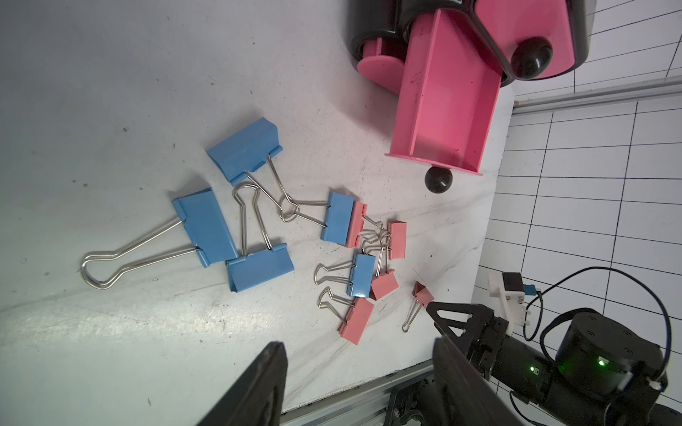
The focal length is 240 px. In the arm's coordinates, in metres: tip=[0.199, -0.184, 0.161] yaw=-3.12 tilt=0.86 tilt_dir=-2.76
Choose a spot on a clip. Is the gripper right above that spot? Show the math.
Clip: pixel (197, 207)
Where the gripper would land: (225, 260)
Error right in the picture ~ -0.013 m
Error up in the picture ~ 0.039 m
Picture right, in the arm's axes = (cos(yaw), sin(yaw)) = (cos(-3.12), sin(-3.12)) = (-1.000, -0.022)
Picture up, in the arm's axes = (-sin(yaw), cos(yaw)) = (0.022, -1.000)
Move = error right * picture right + error up * picture up = -0.013 * (-1.000, -0.022) + 0.039 * (0.022, -1.000) = (0.014, -0.039) m
Goal = tip + move = (0.199, -0.184) + (0.014, -0.039) = (0.213, -0.223) m
Length of the move = sqrt(0.014**2 + (-0.039)**2) = 0.041 m
Lined up (within 0.02 m)? 0.041 >= 0.02, so no
